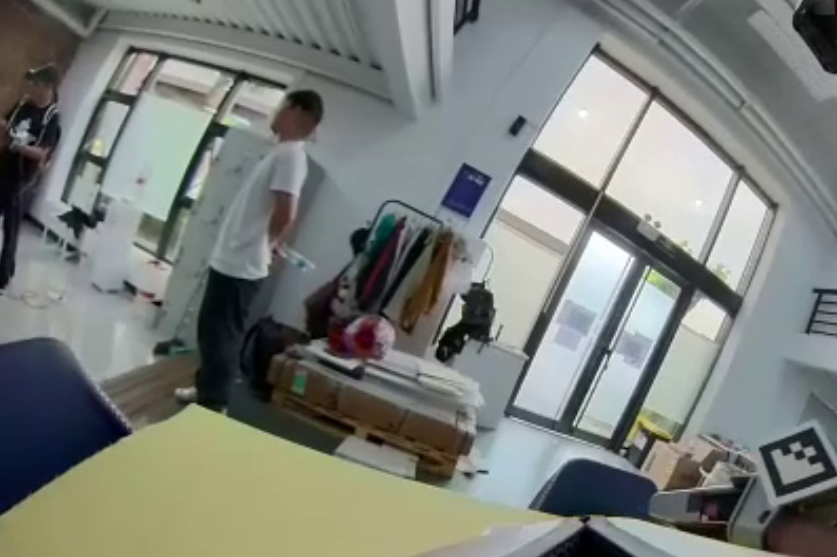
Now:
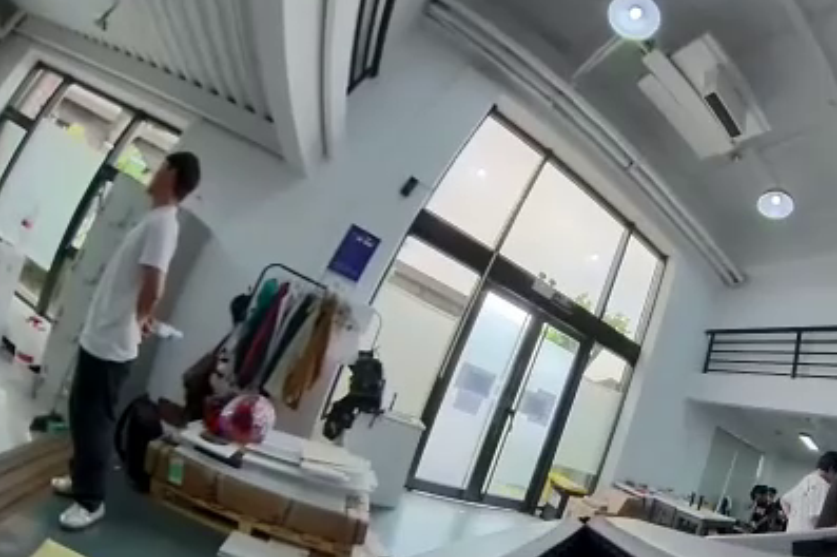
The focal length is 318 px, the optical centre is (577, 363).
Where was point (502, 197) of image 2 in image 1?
[607, 137]
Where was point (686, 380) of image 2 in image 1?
[786, 339]
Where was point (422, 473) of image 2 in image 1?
[520, 402]
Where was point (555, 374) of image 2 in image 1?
[653, 318]
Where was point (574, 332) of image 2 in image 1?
[676, 277]
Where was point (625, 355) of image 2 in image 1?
[725, 305]
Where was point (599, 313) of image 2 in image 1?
[703, 259]
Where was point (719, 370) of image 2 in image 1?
[823, 332]
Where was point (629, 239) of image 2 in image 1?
[738, 184]
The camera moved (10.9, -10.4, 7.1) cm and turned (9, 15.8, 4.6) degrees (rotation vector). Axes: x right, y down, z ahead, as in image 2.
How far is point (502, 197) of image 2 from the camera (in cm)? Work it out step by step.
Match in image 1: (607, 137)
Lens distortion: too large to triangulate
Estimated depth ~ 353.0 cm
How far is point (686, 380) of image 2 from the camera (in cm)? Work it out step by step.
Match in image 1: (786, 339)
Lens distortion: too large to triangulate
Estimated depth ~ 508.4 cm
